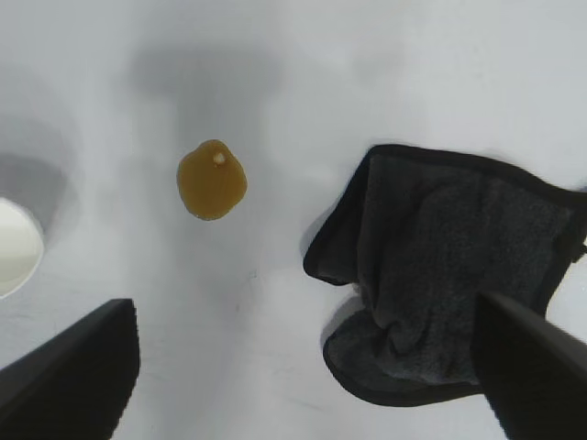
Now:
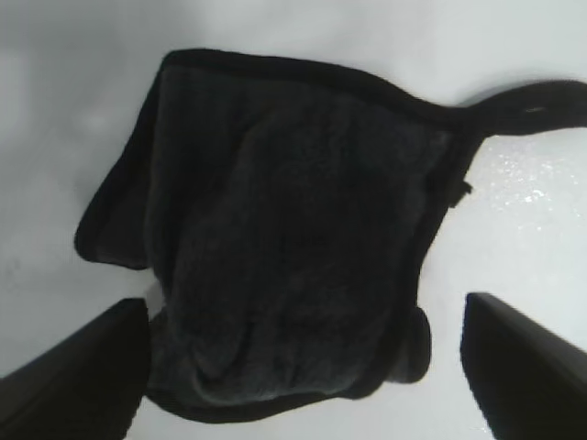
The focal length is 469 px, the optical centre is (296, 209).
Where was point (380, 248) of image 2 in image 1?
[516, 287]
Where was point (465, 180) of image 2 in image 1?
[584, 243]
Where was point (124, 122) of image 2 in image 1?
[338, 187]
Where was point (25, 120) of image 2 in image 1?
[275, 182]
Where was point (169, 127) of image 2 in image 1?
[374, 193]
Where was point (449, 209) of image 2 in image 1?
[571, 264]
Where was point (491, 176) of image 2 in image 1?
out of view
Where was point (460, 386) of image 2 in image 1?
out of view
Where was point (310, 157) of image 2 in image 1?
[468, 218]
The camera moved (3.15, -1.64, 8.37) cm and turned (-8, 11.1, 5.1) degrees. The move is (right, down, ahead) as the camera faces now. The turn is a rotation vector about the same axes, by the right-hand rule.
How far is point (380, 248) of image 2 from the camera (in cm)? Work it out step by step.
Same point in image 1: (516, 287)
Lens distortion: small
With the camera's turn undone = (516, 287) rotated by (8, -11.1, -5.1) degrees = (414, 203)
Shift in y = 203 - 248 = -45 px
Pixels from centre = 203 - 209 = -6 px
Depth = (focal length * move down - pixels from centre * move ahead) / shift = (469 * (-1.64) - (-6) * 8.37) / (-45) = (-769.16 - (-50.22)) / (-45) = -718.94 / (-45) = 16.0 cm
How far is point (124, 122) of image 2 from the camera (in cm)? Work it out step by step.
Same point in image 1: (338, 187)
Lens distortion: small
With the camera's turn undone = (338, 187) rotated by (8, -11.1, -5.1) degrees = (242, 121)
Shift in x = 242 - 124 = 118 px
Pixels from centre = 242 - 296 = -54 px
Depth = (focal length * move right - pixels from centre * move ahead) / shift = (469 * 3.15 - (-54) * 8.37) / 118 = (1477.35 - (-451.98)) / 118 = 1929.33 / 118 = 16.4 cm
